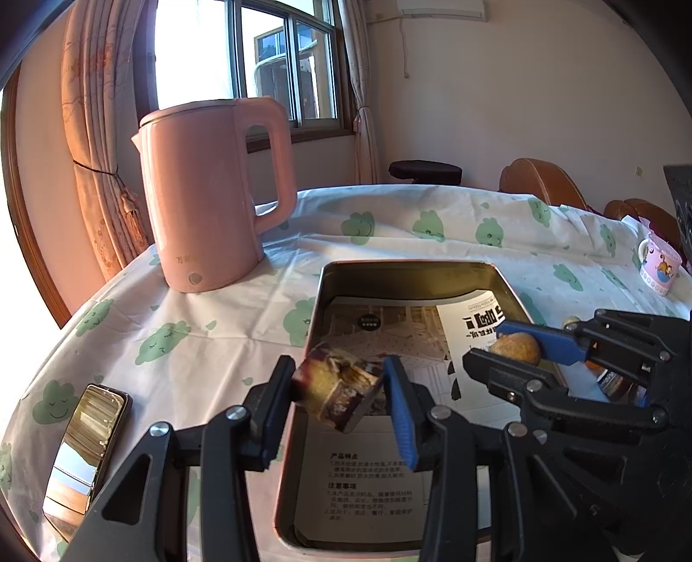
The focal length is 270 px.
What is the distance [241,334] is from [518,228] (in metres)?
0.388

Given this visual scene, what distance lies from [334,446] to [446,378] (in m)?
0.090

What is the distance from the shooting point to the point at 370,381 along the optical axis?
0.098m

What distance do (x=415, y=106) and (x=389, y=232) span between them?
2.329m

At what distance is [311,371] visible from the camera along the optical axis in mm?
99

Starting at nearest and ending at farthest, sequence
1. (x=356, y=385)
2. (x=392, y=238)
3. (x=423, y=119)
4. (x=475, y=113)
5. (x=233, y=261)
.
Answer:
(x=356, y=385) < (x=233, y=261) < (x=392, y=238) < (x=475, y=113) < (x=423, y=119)

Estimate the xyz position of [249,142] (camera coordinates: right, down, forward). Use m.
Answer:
(-0.436, -0.751, 1.084)

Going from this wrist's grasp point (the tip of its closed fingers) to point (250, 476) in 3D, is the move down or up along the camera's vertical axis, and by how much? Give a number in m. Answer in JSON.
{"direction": "down", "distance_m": 0.070}

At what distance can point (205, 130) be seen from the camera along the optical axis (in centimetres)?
20.2

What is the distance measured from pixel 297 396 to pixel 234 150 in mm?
260

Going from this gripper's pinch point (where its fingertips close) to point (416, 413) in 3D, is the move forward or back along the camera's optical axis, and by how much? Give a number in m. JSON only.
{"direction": "back", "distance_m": 0.054}

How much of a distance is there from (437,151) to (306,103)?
124.5 centimetres

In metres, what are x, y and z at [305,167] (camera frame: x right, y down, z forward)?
(-0.212, -0.821, 1.550)

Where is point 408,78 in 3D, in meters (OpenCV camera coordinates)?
(0.636, -1.964, 1.723)

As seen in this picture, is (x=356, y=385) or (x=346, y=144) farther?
(x=346, y=144)

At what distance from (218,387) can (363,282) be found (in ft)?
0.481

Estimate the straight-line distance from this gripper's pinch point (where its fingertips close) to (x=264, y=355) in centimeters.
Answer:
8.9

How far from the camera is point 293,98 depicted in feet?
4.503

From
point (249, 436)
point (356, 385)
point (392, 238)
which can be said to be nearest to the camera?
point (249, 436)

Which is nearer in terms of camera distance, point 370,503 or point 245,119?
point 370,503

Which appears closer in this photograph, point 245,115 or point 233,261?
point 245,115

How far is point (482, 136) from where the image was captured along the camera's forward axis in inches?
69.71

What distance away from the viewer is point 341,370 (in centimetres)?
9.9

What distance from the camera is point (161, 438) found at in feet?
0.188

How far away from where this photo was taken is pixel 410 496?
4.19 inches

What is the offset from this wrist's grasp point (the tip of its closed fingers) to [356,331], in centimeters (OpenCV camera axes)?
(1.5, -0.6, 8.1)

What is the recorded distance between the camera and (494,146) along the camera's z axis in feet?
5.788
